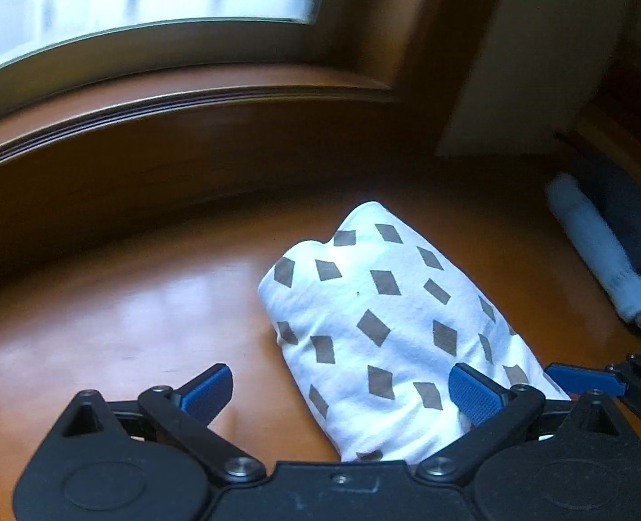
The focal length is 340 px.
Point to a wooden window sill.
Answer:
[153, 115]

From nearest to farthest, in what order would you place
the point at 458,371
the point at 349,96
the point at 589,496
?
the point at 589,496 < the point at 458,371 < the point at 349,96

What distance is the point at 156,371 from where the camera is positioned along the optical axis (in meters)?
0.169

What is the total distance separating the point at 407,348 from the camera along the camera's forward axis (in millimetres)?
136

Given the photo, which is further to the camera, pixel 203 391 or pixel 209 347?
pixel 209 347

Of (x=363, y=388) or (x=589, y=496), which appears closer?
(x=589, y=496)

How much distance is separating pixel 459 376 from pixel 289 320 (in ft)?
0.265

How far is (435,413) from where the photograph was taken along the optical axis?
12.1 centimetres

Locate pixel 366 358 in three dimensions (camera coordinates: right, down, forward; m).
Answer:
(0.019, 0.041, 0.137)

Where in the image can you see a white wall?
(535, 70)

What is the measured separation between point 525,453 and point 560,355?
0.243m

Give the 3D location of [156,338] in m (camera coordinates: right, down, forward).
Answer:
(-0.100, 0.046, 0.183)

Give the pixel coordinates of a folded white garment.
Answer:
(391, 322)

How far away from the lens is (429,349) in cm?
13.5

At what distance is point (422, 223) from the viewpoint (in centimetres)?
30.4

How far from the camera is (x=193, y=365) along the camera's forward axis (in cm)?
17.5

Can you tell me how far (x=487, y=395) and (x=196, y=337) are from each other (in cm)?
16.0

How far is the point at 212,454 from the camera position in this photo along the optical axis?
0.196ft

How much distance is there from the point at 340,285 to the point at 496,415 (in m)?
0.093

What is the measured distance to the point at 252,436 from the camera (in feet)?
0.495
